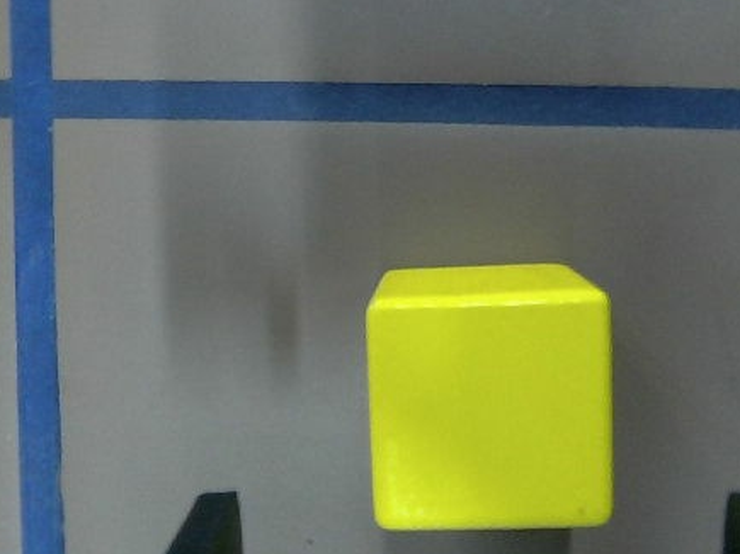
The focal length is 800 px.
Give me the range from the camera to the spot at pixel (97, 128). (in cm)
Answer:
20.7 cm
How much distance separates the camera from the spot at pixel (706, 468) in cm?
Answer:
21.0 cm
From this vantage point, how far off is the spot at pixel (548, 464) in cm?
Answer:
16.2 cm
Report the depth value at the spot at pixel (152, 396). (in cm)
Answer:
21.8 cm
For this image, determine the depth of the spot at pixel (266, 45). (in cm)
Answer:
20.1 cm
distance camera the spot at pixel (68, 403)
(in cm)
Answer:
22.0 cm
